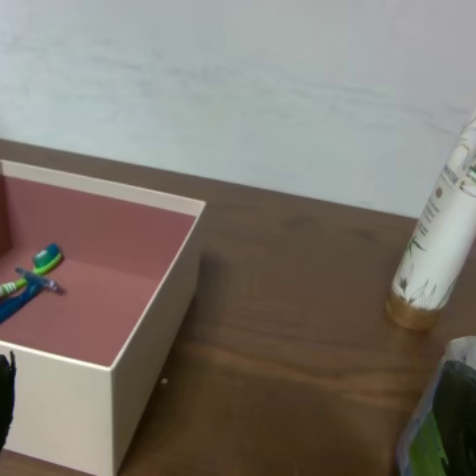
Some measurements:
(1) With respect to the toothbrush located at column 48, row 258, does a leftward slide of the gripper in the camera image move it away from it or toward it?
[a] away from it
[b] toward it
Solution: [b]
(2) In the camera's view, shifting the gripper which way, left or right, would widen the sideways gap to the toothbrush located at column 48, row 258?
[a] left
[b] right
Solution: [b]
